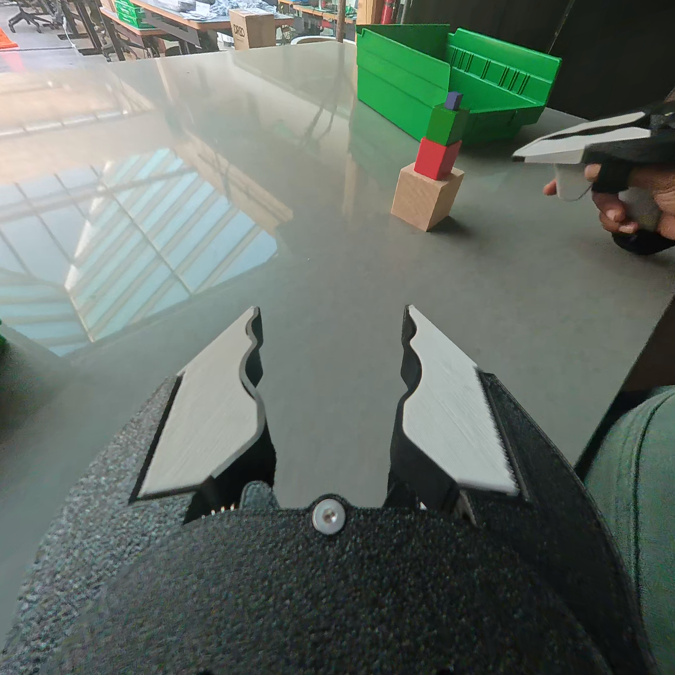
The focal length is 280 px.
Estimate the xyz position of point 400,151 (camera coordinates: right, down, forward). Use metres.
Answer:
(0.100, -0.295, 0.449)

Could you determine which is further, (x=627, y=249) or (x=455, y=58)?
(x=455, y=58)

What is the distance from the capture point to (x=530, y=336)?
0.242 metres

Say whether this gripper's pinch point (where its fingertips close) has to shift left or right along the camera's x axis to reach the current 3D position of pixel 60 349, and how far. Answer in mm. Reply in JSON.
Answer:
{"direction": "left", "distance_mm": 205}

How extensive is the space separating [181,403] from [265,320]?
0.528 feet

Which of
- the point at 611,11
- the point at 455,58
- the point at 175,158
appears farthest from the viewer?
the point at 611,11

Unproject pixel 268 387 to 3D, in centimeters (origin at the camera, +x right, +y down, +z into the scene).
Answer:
(-4.9, 3.6, 20.1)

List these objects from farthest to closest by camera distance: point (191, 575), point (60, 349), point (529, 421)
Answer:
point (60, 349)
point (529, 421)
point (191, 575)

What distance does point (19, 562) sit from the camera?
0.139 metres

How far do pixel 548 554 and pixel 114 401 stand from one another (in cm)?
23.2

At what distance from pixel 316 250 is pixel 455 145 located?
16.8cm

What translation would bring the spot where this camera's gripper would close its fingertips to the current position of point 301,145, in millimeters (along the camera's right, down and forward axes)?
(-57, -285, 289)

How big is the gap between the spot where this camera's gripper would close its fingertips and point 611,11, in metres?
3.308

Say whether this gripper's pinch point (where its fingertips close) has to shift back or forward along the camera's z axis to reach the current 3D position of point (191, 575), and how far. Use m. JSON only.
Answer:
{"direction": "back", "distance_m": 0.108}

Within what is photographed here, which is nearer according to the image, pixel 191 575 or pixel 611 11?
pixel 191 575

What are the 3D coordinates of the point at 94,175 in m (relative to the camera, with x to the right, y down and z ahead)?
(-0.305, -0.202, 0.355)

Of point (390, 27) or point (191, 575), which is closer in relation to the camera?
point (191, 575)

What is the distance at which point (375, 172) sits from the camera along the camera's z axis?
1.316ft

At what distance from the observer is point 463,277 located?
282 millimetres

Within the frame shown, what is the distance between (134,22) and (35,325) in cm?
381.8

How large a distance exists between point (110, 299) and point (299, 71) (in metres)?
0.757

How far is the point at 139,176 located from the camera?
1.178 feet

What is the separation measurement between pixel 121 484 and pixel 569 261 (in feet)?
1.317

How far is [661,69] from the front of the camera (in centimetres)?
231.9

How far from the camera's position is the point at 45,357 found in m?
0.205

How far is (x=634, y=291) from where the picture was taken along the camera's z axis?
0.282 m

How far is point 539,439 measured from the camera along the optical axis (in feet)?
0.232
